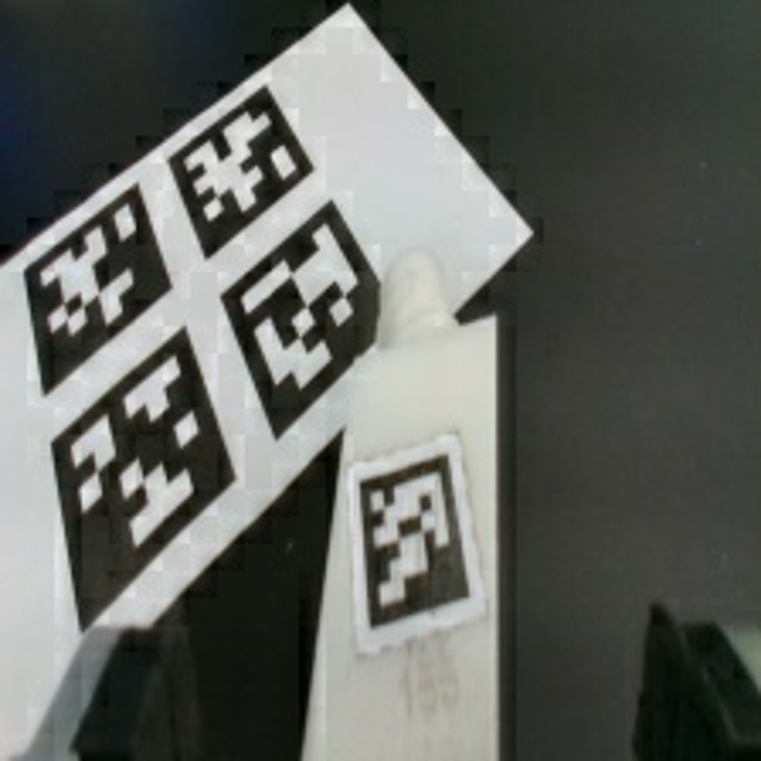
- Jaw opening for the square black-and-white tag at (412, 545) (millimeters)?
- approximately 23 millimeters
- Report the depth value at the square black-and-white tag at (412, 545). (Unit: millimeters)
- approximately 108 millimeters
